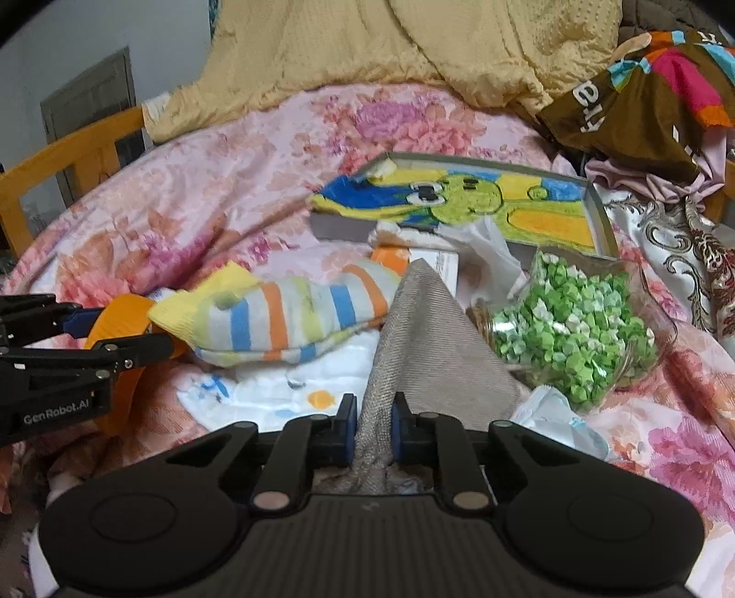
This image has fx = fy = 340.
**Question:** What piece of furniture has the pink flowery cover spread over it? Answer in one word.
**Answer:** Bed

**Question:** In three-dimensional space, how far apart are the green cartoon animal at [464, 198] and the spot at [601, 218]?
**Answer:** approx. 198 mm

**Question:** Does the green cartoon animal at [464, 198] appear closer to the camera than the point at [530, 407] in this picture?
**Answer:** no

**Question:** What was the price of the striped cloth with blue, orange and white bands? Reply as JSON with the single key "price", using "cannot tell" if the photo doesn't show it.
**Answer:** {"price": "cannot tell"}

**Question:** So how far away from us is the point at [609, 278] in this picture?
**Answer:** approx. 238 mm

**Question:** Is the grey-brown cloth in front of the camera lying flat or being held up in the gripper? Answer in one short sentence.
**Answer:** It is being held up in the gripper.

